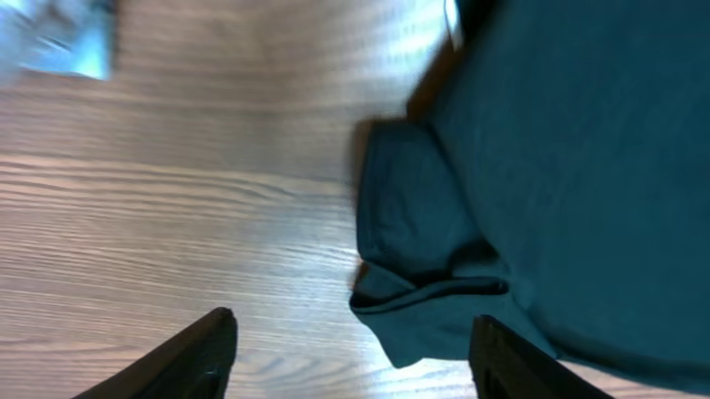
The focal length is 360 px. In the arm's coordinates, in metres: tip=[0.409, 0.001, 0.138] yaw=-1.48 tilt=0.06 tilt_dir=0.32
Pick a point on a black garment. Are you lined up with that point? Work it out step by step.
Black garment: at (534, 212)
Where the gripper would land: (358, 164)
Offset right in the picture ~ 0.118 m
Offset up in the picture ~ -0.031 m
Picture right, in the arm's axes = (cos(yaw), sin(yaw)) = (cos(-1.48), sin(-1.48)) = (0.091, -0.996)
Picture up, in the arm's axes = (-sin(yaw), cos(yaw)) = (0.996, 0.091)
Move = offset right * picture right + offset up * picture up = 0.118 * (0.091, -0.996) + (-0.031) * (0.996, 0.091) = (-0.020, -0.120) m
Target = tip + move = (0.409, 0.001) + (-0.020, -0.120) = (0.389, -0.119) m
Distance to move = sqrt((-0.020)**2 + (-0.120)**2) = 0.122 m
Lined up (within 0.02 m)? 0.122 >= 0.02, so no
